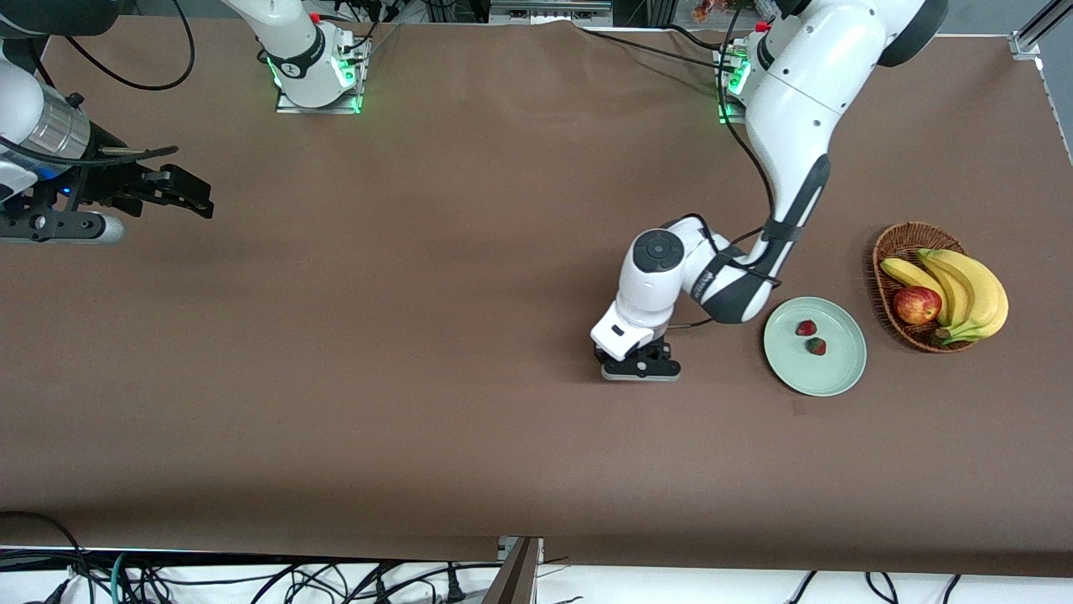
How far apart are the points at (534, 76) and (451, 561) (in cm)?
104.0
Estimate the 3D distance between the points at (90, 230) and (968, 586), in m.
1.368
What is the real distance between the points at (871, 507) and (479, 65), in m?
1.220
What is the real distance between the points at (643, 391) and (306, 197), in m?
0.820
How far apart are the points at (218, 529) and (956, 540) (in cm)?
131.3
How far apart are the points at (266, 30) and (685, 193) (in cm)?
90.4
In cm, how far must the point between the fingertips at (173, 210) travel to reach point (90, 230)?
19.4
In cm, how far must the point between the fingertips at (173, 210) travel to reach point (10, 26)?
28.1
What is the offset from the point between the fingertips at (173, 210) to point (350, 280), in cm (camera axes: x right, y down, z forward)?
7.4, 7.1, 43.8
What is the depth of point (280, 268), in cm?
113.2
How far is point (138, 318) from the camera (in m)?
1.099
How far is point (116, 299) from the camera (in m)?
1.112
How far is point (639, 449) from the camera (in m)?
1.018
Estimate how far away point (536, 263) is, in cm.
113.7
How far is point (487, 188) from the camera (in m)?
1.191
